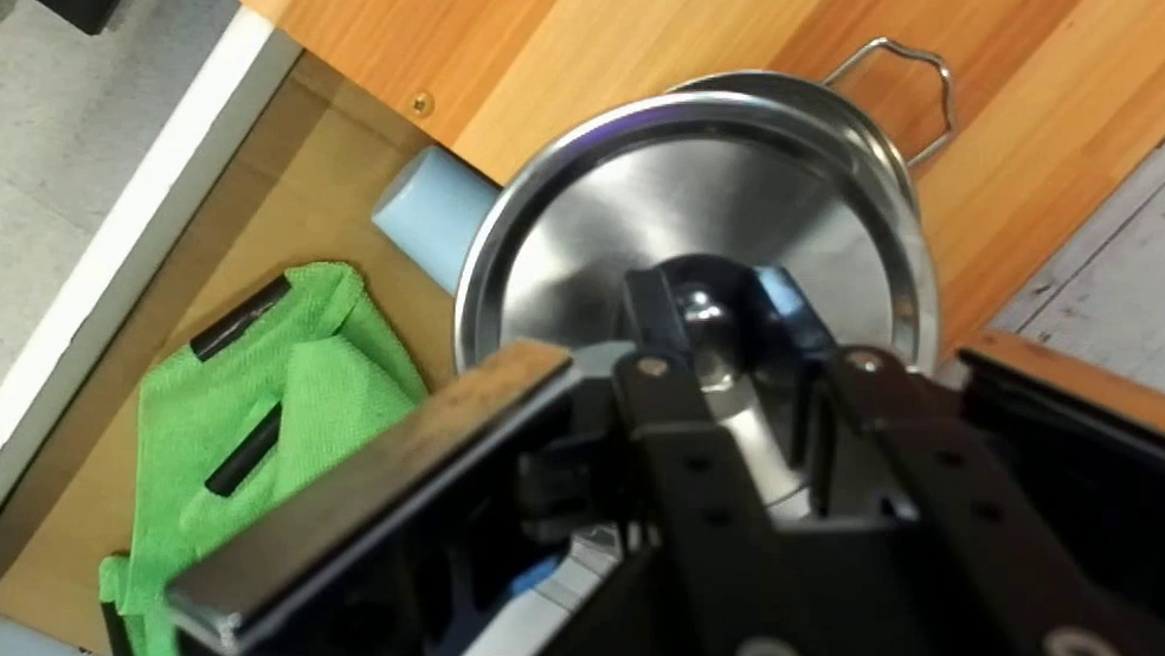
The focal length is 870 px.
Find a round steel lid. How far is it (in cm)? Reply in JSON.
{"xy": [700, 172], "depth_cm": 18.0}
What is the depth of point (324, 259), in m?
0.359
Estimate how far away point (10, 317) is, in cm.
88.0
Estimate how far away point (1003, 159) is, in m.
0.259
